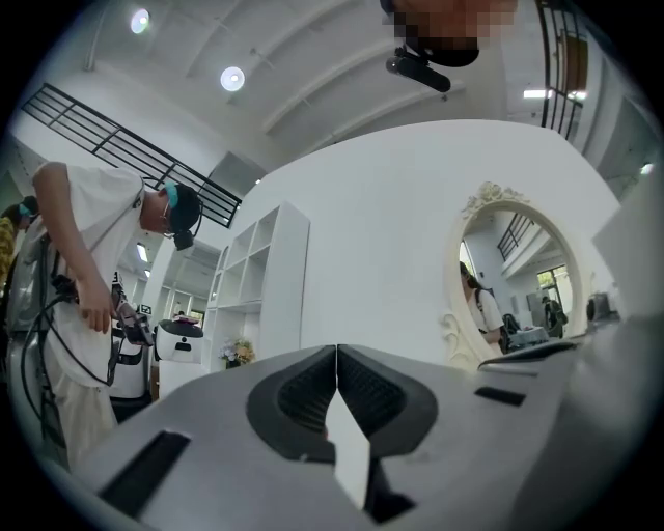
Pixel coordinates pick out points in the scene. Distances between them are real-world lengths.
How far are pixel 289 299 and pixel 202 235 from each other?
2493 mm

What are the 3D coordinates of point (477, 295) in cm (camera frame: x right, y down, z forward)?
(47.6, 9.5, 40.7)

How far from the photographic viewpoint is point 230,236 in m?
2.419

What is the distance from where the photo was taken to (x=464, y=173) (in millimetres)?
558

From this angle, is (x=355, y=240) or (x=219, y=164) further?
(x=219, y=164)

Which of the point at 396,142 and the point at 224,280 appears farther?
the point at 224,280

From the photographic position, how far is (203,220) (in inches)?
87.02

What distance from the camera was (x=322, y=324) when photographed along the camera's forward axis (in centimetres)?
75.4

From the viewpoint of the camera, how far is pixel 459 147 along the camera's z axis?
1.979 feet

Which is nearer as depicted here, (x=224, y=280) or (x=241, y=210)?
(x=224, y=280)

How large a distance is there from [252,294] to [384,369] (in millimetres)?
999

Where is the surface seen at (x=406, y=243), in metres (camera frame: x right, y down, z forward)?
(0.316, -0.102, 0.645)

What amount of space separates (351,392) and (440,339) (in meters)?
0.535

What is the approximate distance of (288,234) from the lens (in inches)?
35.75

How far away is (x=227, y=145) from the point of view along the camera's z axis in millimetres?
2773

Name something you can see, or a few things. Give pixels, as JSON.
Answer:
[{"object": "mirror", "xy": [516, 271]}]

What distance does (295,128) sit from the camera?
10.870 feet

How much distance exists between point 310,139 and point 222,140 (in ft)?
7.515
